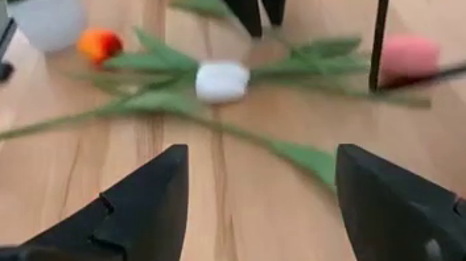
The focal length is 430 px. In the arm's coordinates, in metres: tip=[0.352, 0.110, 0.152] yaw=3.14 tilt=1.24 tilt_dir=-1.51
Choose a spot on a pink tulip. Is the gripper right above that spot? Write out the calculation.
Pink tulip: at (405, 57)
Spot straight below the gripper: below the picture
Error right in the picture ~ 0.115 m
Error up in the picture ~ 0.204 m
Picture right, in the arm's axes = (cos(yaw), sin(yaw)) = (cos(3.14), sin(3.14)) = (-1.000, 0.002)
Picture up, in the arm's axes = (-sin(yaw), cos(yaw)) = (-0.002, -1.000)
Move = error right * picture right + error up * picture up = 0.115 * (-1.000, 0.002) + 0.204 * (-0.002, -1.000) = (-0.115, -0.204) m
Target = tip + move = (0.352, 0.110) + (-0.115, -0.204) = (0.237, -0.094) m
Length of the move = sqrt((-0.115)**2 + (-0.204)**2) = 0.234 m
Lined up (within 0.02 m)? 0.234 >= 0.02, so no
